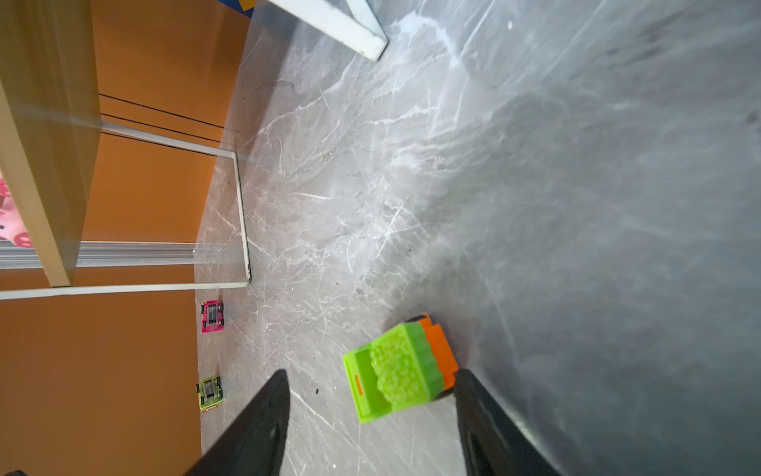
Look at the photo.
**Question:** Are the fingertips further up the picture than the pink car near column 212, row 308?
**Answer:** No

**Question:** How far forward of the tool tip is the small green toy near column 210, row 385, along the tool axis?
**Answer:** 212 mm

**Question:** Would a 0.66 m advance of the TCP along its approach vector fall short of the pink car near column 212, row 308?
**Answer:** No

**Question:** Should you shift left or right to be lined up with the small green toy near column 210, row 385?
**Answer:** Left

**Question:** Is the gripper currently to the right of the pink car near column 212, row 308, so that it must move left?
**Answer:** Yes

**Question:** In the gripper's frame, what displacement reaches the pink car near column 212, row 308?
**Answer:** 250 mm left; 210 mm down; 270 mm forward

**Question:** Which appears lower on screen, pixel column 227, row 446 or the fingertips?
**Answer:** Pixel column 227, row 446

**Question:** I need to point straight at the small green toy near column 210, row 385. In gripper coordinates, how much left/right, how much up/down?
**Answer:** 249 mm left; 305 mm down

